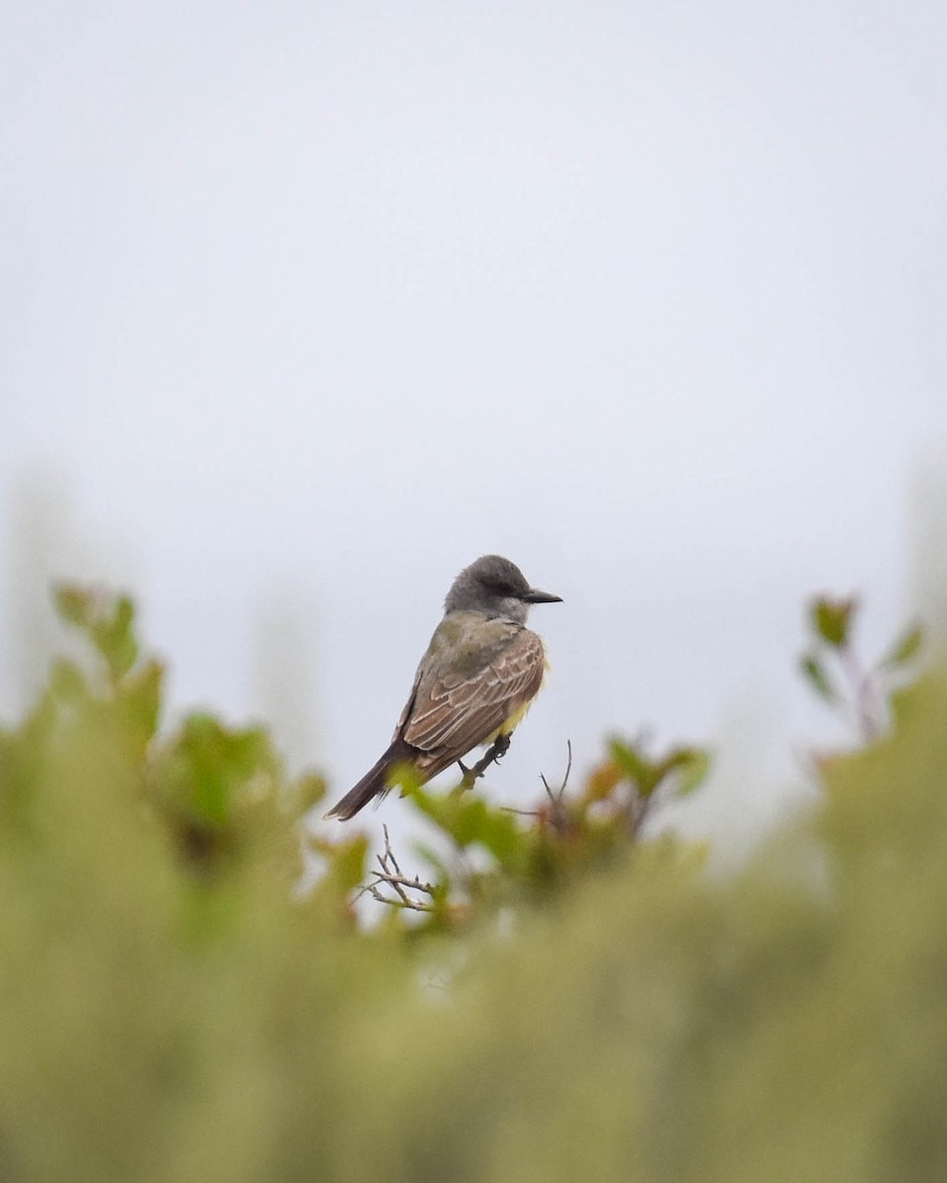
> How wide is the bird @ <464, 680>, for grasping purposes?
0.07m
> Compute the depth of the bird @ <464, 680> in camera coordinates.
1.51m
